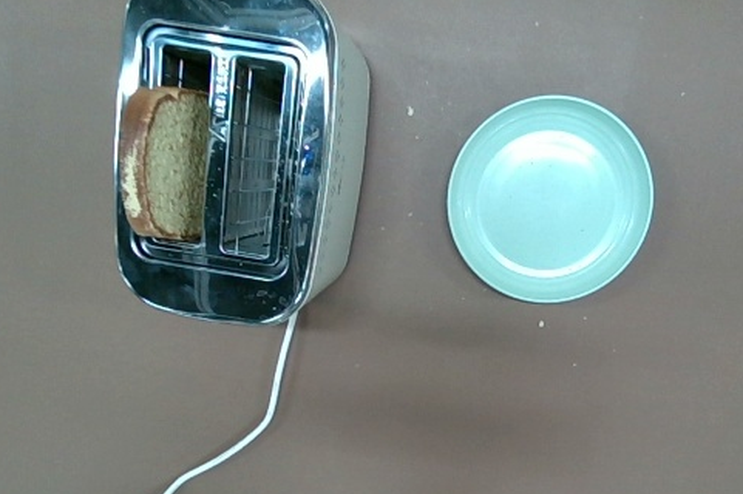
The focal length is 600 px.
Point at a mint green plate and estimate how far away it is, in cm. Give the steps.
Position in the image: (549, 186)
Edges: (550, 96), (550, 301)
Apparent span = 301 - 96 = 205 px
Real span ≈ 19.8 cm
Distance from the camera = focal length * real span / apparent span = 600 * 19.8 / 205 = 58.0 cm
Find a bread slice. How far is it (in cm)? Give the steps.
Position in the image: (166, 119)
Edges: (157, 237), (167, 86)
Apparent span = sqrt((167 - 157)^2 + (237 - 86)^2) = 151 px
Real span ≈ 10.2 cm
Distance from the camera = focal length * real span / apparent span = 600 * 10.2 / 151 = 40.5 cm
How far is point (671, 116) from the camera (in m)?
0.580
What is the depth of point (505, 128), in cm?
57.5
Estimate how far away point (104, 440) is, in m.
0.688
